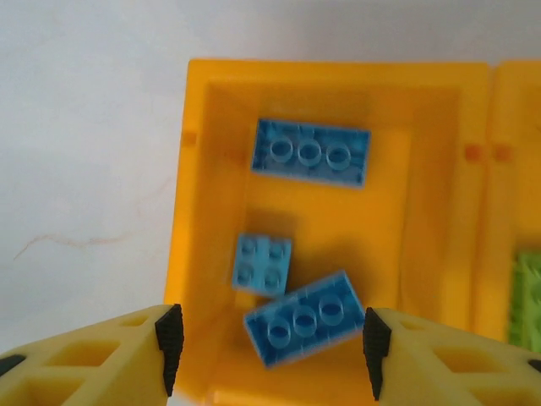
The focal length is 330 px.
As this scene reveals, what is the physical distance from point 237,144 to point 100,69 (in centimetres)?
13.4

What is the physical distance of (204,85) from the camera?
14.0cm

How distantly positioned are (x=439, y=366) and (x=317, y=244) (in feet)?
0.471

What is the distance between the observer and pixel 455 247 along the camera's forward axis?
12.2 cm

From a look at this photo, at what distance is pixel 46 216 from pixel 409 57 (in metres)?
0.271

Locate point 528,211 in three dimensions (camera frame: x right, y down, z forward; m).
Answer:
(0.144, 0.005, 0.183)

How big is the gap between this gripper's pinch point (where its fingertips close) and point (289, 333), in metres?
0.097

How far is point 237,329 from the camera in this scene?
0.208 m

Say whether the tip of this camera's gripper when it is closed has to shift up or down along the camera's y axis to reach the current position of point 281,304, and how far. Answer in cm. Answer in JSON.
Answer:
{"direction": "down", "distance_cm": 2.3}

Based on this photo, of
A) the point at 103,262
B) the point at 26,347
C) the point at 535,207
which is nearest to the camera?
the point at 26,347

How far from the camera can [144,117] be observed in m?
0.230

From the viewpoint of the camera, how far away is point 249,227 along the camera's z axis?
0.692 feet

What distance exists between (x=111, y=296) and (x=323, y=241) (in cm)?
15.2

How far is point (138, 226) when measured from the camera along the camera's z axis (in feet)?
0.750

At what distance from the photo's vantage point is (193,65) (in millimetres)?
140

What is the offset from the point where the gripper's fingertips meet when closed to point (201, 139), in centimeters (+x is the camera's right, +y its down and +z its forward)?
(-3.0, -6.0, 4.8)

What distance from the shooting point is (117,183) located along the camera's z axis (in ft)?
0.763

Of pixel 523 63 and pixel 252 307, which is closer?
pixel 523 63

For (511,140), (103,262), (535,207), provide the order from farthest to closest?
(103,262) → (535,207) → (511,140)

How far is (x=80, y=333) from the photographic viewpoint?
72mm

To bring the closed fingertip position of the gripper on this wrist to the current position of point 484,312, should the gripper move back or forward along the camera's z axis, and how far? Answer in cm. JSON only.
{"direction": "forward", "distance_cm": 2.4}

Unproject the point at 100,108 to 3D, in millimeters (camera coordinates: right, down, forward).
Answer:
(-121, -68, 237)

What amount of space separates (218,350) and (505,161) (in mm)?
164

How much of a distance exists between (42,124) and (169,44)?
0.113 m

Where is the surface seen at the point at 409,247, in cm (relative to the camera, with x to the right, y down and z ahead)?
(7.5, 2.4, 17.7)

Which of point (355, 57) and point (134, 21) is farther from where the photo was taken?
point (134, 21)

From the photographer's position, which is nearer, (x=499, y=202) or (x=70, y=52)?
(x=499, y=202)
